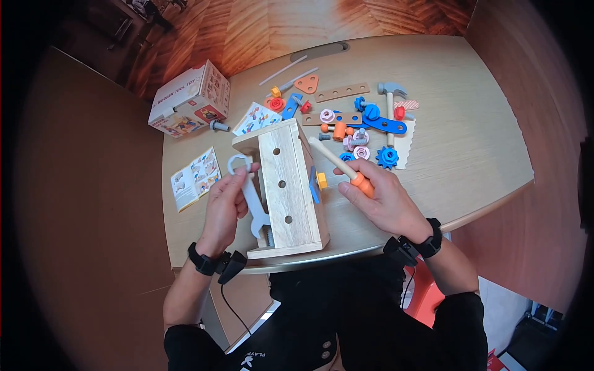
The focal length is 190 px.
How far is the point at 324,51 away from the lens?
0.442 meters

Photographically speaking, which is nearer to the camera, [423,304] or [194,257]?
[194,257]

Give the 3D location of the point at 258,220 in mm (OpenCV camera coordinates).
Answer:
(-71, 56, 298)

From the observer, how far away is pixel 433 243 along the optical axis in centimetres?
21.4

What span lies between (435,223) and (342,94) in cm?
34.4

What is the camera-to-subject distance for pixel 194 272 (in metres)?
0.248

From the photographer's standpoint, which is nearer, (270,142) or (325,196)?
(270,142)

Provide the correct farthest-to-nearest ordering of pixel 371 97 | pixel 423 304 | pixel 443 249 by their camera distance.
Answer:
pixel 423 304 > pixel 371 97 > pixel 443 249

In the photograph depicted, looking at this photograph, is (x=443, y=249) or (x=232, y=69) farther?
(x=232, y=69)

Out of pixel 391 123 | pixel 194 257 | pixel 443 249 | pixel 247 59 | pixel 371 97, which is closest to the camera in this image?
pixel 443 249

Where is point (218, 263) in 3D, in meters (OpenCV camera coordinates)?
(-0.141, 0.130, 0.277)

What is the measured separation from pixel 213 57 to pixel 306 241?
51.6cm

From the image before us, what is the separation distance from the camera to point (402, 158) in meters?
0.359

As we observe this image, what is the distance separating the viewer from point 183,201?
0.466 meters

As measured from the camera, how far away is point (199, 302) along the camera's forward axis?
0.260 m

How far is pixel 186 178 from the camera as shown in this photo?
1.548 ft

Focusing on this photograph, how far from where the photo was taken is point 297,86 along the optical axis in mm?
437

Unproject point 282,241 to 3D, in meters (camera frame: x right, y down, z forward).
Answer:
(-0.031, 0.082, 0.269)

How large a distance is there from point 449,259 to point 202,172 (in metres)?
0.584

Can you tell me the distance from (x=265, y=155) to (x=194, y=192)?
0.977 feet

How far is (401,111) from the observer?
340mm

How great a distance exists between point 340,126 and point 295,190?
193mm

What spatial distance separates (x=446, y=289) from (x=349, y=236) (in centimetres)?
23.3
